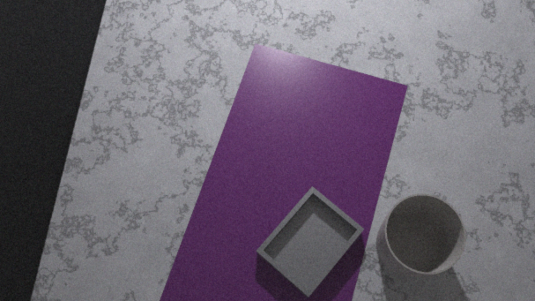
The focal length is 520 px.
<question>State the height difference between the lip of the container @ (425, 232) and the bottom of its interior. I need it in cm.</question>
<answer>9.7</answer>
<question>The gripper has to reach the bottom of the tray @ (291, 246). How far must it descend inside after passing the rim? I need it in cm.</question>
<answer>2.1</answer>
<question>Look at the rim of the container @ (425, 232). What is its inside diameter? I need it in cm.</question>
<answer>10.3</answer>
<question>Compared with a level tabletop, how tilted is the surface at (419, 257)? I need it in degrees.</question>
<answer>0</answer>
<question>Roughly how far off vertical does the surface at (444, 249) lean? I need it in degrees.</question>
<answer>5</answer>
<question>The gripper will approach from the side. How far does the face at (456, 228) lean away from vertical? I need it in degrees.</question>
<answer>2</answer>
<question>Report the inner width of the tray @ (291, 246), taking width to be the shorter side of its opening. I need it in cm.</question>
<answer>8.5</answer>
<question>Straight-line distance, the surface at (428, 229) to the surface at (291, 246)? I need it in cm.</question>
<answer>21.1</answer>
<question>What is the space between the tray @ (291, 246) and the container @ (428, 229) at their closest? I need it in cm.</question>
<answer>2.1</answer>
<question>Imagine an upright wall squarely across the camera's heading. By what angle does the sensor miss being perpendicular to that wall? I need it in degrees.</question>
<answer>19</answer>
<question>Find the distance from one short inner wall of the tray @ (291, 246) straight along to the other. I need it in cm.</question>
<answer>11.4</answer>
